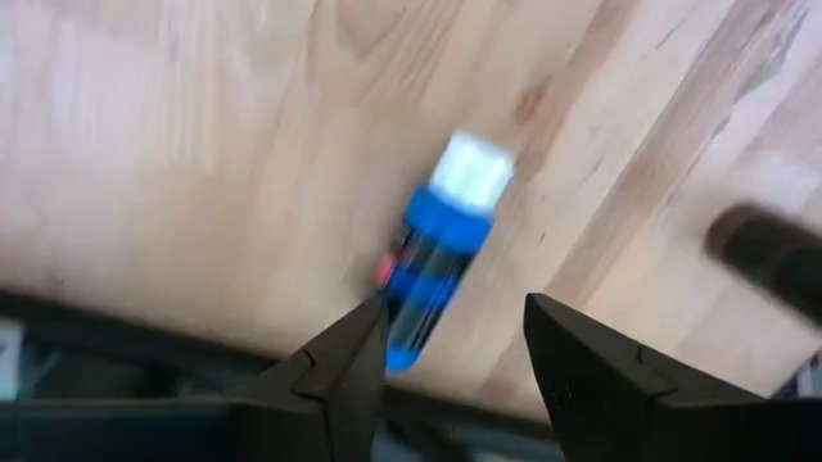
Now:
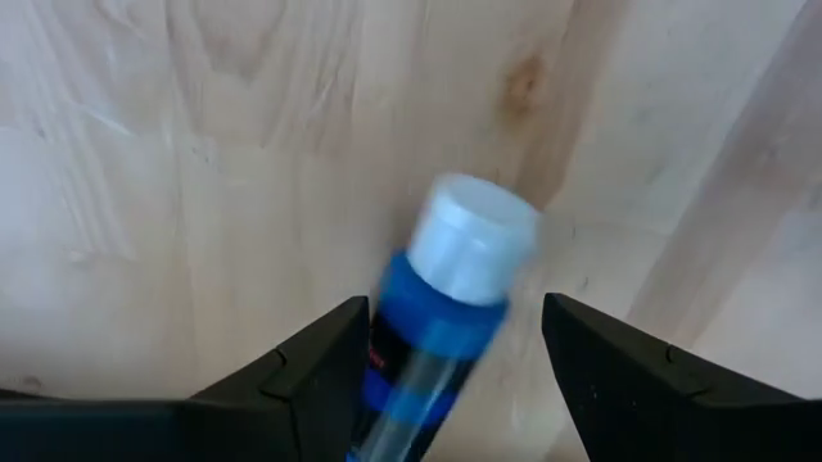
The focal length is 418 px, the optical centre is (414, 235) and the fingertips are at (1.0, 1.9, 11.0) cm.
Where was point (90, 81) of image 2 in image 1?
[235, 27]
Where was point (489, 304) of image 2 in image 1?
[485, 217]
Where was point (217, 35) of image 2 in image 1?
[347, 19]
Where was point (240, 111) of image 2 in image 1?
[346, 76]
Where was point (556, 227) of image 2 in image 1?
[535, 194]
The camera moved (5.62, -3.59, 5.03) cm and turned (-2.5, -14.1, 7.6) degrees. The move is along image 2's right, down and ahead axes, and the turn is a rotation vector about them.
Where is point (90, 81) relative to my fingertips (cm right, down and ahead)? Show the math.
Same point in image 1: (235, 27)
Lens distortion: small
Without the rotation = (235, 27) rotated by (2.5, 14.1, -7.6) degrees = (320, 39)
Shift in x = 320 − 90 = 230 px
Pixels from centre = 320 − 414 = -94 px
Depth = (focal length × move right − pixels from centre × move ahead) / shift = (418 × 5.62 − (-94) × 5.03) / 230 = (2349.16 − (-472.82)) / 230 = 2821.98 / 230 = 12.3 cm
Right of the camera ≈ -9.7 cm
Down from the camera ≈ -4.6 cm
From the fingertips = (right, down, depth) − fingertips = (-9.7, -4.6, 12.3) − (1.0, 1.9, 11.0) = (-10.7, -6.5, 1.3) cm
Between the fingers? no
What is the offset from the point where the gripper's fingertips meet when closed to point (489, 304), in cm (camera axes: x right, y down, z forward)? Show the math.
Same point in image 1: (485, 217)
Lens distortion: small
Without the rotation = (485, 217) rotated by (2.5, 14.1, -7.6) degrees = (593, 179)
Shift in y = 179 − 304 = -125 px
Pixels from centre = 179 − 235 = -56 px
Depth = (focal length × move down − pixels from centre × move ahead) / shift = (418 × (-3.59) − (-56) × 5.03) / (-125) = (-1500.62 − (-281.68)) / (-125) = -1218.94 / (-125) = 9.8 cm
Right of the camera = (x − centre x) × depth / focal length = (489 − 414) × 9.8 / 418 = 1.8 cm
Down from the camera = (y − centre y) × depth / focal length = (304 − 235) × 9.8 / 418 = 1.6 cm
From the fingertips = (right, down, depth) − fingertips = (1.8, 1.6, 9.8) − (1.0, 1.9, 11.0) = (0.8, -0.3, -1.2) cm
Between the fingers? yes
